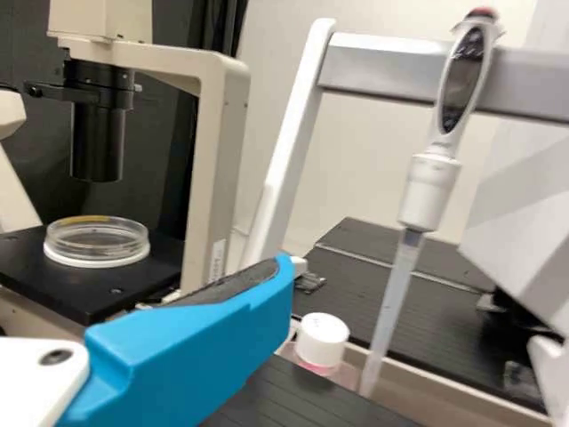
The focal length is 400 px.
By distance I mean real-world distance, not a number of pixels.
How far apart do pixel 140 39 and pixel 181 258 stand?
0.224 m

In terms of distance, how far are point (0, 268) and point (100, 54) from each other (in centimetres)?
21.1

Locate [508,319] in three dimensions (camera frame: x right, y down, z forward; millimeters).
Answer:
(253, 121, 455)

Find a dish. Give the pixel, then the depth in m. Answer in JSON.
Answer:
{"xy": [96, 240], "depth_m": 0.411}

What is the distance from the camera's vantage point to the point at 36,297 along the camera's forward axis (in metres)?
0.340

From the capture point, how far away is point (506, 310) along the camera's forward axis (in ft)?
1.513

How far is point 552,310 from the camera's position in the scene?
33.9cm

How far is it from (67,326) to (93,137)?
173mm

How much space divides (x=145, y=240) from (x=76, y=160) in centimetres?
10.7

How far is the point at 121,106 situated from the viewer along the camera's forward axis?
386mm

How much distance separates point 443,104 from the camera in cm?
30.5

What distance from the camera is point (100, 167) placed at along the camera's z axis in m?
0.393

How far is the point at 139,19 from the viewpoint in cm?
37.9

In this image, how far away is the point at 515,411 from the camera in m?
0.311

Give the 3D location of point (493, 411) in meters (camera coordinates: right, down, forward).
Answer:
(0.165, 0.156, 0.317)
